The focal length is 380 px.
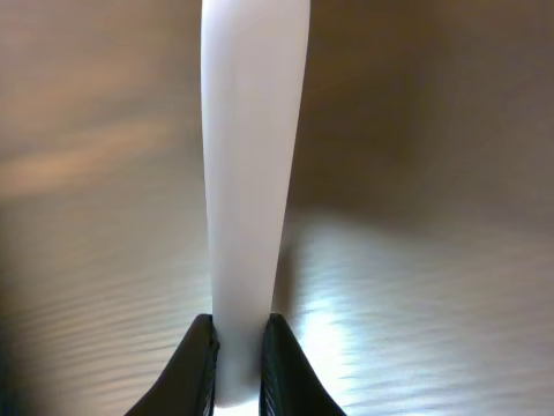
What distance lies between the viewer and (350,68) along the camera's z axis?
124 millimetres

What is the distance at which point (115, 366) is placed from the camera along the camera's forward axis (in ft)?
0.547

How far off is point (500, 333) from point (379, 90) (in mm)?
89

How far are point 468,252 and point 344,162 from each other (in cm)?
4.9

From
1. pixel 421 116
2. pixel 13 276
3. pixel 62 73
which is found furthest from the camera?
pixel 13 276

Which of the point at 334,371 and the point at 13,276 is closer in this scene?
the point at 334,371

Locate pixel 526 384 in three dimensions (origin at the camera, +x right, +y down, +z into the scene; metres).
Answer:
(0.082, 0.058, 0.133)

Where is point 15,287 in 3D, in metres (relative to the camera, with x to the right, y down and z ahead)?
(-0.128, 0.039, 0.170)

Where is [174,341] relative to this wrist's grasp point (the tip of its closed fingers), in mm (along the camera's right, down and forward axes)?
(-34, 23, 63)

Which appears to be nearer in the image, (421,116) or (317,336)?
(421,116)

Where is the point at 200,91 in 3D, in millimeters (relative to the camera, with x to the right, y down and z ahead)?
(-28, -42, 134)

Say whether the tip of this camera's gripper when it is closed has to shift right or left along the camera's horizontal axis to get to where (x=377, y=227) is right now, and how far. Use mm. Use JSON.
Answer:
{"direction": "right", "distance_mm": 44}

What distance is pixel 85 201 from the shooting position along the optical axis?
15.3cm

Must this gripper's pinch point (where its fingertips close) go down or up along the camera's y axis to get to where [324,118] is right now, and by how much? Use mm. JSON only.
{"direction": "up", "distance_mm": 64}

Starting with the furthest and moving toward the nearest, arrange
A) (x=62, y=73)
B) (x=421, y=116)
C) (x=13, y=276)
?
(x=13, y=276) > (x=62, y=73) > (x=421, y=116)

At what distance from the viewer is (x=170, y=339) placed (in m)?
0.158

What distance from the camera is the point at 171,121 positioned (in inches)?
5.46

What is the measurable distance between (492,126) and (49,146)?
16.6 centimetres

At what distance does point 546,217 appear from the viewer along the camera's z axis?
12.2 centimetres

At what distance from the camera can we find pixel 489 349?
133mm

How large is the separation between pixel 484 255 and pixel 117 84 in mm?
144

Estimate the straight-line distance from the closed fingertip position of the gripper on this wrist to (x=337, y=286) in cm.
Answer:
5.5

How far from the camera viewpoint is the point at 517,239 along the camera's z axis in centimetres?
12.5

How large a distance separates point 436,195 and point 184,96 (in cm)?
9.4

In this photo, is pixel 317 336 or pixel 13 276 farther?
pixel 13 276

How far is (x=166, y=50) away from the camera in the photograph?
13.4 centimetres

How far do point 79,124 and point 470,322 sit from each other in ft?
0.537
